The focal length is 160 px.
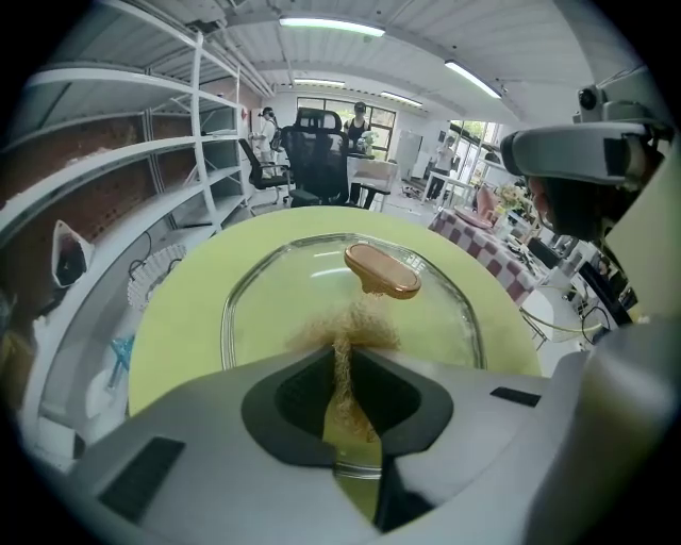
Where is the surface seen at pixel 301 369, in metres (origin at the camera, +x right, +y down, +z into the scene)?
(-0.019, 0.050, 0.069)

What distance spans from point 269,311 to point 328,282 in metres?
0.080

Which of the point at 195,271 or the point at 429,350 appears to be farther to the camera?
the point at 195,271

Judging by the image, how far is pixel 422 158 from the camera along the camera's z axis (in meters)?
4.649

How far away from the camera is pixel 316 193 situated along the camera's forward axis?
3.589 ft

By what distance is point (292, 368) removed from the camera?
0.069 meters

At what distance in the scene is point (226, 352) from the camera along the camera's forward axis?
0.122 meters

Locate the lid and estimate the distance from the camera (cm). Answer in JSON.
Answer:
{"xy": [277, 309], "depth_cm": 16.9}

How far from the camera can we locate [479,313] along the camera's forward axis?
0.629 feet

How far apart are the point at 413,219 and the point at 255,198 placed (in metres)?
2.733

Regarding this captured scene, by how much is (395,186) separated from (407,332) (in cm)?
195.2

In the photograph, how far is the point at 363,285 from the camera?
0.149m

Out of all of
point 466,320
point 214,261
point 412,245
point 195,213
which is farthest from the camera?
point 195,213

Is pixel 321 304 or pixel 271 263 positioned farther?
pixel 271 263

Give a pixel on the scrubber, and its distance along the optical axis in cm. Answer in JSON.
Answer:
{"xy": [351, 325], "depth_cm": 11.1}

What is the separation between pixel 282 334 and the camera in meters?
0.148

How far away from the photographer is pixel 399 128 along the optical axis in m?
4.052

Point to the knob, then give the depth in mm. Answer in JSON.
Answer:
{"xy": [381, 270], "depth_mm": 130}

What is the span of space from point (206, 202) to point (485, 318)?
6.328 ft

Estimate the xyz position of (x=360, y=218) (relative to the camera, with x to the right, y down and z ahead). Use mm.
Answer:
(44, -116, 377)
